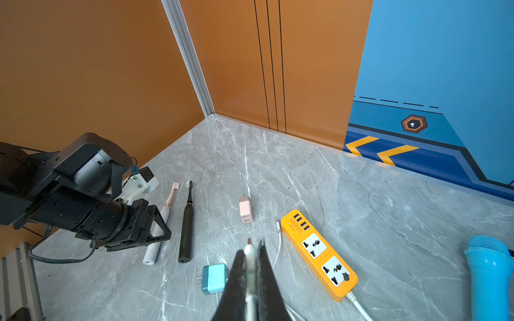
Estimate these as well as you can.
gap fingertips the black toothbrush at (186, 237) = 15 inches
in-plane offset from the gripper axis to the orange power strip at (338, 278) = 6 inches to the right, 9 inches down
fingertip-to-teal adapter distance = 12 inches
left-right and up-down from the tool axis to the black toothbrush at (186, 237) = 6 inches to the left, 10 inches down
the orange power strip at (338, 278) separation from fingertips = 11 inches
